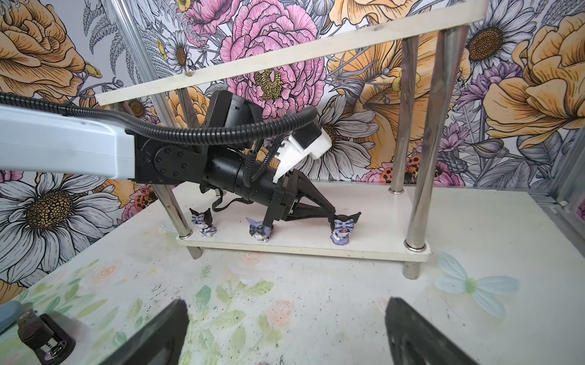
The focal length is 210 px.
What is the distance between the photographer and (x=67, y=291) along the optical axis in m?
0.484

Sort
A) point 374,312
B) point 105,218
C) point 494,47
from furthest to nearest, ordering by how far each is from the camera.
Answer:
point 105,218
point 494,47
point 374,312

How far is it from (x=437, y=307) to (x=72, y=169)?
50.4 centimetres

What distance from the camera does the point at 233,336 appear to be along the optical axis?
333 mm

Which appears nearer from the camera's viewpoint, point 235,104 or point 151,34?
point 235,104

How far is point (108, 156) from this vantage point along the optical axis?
22.3cm

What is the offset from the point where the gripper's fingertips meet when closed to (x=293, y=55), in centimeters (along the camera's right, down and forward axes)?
(0.9, -19.3, 13.2)

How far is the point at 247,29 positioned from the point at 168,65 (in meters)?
0.359

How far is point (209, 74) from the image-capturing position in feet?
0.844

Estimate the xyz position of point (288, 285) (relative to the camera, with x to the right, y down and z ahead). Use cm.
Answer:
(0.4, 16.5, 38.9)

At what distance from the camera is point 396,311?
8.2cm

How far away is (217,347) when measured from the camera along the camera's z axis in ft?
1.063

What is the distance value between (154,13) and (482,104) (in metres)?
0.972

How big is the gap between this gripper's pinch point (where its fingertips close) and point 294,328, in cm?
27.7

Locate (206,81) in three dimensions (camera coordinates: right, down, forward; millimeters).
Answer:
(-103, -134, 262)

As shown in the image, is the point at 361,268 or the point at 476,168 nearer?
the point at 361,268

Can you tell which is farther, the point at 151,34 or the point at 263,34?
the point at 151,34

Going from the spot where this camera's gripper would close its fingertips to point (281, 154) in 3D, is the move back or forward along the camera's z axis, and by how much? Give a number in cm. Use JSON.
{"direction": "forward", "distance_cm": 19.2}

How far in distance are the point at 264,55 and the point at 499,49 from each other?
508mm

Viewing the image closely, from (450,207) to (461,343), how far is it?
0.993ft

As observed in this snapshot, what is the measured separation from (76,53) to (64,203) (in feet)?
1.372

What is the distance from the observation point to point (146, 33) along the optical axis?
719mm

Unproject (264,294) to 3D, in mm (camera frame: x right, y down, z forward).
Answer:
(-42, 178, 384)

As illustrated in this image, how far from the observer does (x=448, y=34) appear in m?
0.192

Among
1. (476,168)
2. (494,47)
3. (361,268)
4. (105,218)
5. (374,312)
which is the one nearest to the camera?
(374,312)

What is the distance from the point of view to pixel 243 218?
47.7 cm

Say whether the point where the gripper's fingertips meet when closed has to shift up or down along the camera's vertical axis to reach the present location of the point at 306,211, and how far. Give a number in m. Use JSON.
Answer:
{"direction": "up", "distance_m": 0.023}
